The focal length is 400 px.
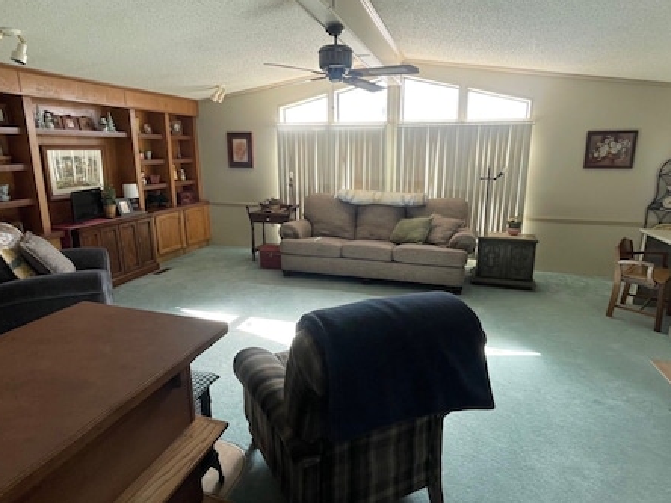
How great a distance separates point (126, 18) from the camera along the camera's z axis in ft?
9.10

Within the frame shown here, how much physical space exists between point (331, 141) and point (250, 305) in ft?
8.96

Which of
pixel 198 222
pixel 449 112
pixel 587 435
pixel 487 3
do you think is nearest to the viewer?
pixel 587 435

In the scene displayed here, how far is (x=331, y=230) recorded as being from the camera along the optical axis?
5.10m

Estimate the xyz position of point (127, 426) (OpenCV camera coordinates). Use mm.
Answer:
(-540, 453, 1077)

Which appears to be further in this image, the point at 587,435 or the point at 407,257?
the point at 407,257

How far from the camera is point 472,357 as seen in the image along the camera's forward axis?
143 cm

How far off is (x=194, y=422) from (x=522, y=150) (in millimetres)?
4754

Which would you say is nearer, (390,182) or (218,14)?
(218,14)

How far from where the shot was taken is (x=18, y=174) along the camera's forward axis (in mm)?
3934

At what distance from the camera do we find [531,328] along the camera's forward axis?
3436mm

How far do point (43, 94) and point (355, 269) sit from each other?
3537 mm

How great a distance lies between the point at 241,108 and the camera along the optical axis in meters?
5.83

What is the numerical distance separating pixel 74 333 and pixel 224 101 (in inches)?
211

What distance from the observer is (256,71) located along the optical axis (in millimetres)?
4746

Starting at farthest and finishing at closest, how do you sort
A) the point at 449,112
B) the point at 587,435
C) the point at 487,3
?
the point at 449,112 → the point at 487,3 → the point at 587,435

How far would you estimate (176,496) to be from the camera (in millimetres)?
1324

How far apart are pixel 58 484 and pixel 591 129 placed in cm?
542

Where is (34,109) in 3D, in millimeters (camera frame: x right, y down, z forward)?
(-2910, -1382, 3871)

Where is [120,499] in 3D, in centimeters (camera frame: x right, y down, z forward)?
(-54, 62, 104)

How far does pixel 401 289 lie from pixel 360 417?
10.6 feet

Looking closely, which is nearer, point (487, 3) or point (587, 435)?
point (587, 435)

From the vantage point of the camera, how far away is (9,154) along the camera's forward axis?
3874mm
